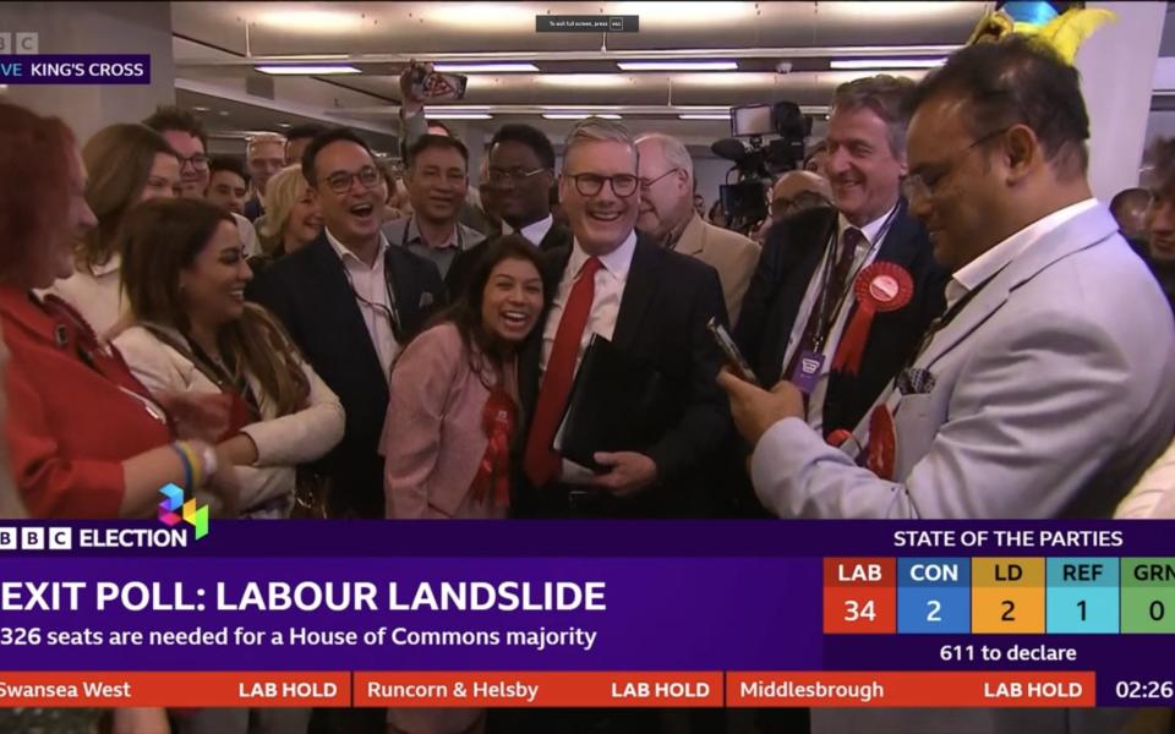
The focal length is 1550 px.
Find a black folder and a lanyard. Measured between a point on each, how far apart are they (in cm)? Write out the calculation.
Black folder: pixel (608, 405), depth ~ 243.3 cm
Lanyard: pixel (848, 281), depth ~ 252.9 cm
Gap in the image plane ~ 43.9 cm
Depth gap = 252.9 - 243.3 = 9.6 cm
Total distance = sqrt(gap in the image plane**2 + depth gap**2) = sqrt(43.9**2 + 9.6**2) = 44.9 cm
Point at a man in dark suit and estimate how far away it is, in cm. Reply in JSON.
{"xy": [639, 328], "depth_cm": 252.4}
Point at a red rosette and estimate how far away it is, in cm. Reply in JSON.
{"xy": [496, 448], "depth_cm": 243.7}
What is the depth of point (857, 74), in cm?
233.0
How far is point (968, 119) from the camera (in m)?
2.073
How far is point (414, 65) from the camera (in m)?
2.308
